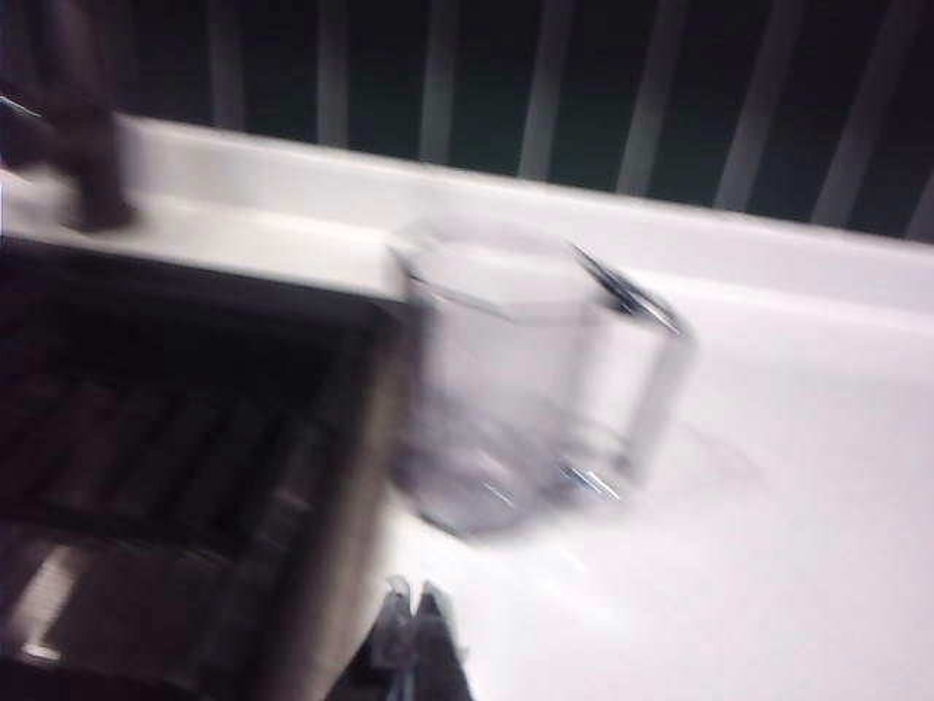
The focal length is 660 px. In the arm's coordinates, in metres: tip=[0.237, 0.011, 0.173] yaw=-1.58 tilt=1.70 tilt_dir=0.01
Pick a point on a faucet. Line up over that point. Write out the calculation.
Faucet: at (56, 95)
Spot straight below the gripper: below the image
Gap right in the image ≈ -0.248 m
Gap up in the image ≈ 0.337 m
Image right, in the arm's axes = (cos(yaw), sin(yaw)) = (cos(-1.58), sin(-1.58)) = (-0.009, -1.000)
Image up, in the arm's axes = (-sin(yaw), cos(yaw)) = (1.000, -0.009)
Move = gap right × image right + gap up × image up = -0.248 × (-0.009, -1.000) + 0.337 × (1.000, -0.009) = (0.339, 0.245) m
Target = tip + move = (0.237, 0.011) + (0.339, 0.245) = (0.576, 0.256) m
Distance to move = √(0.339² + 0.245²) = 0.418 m
Lined up before moving (within 0.02 m)? 0.418 ≥ 0.02, so no
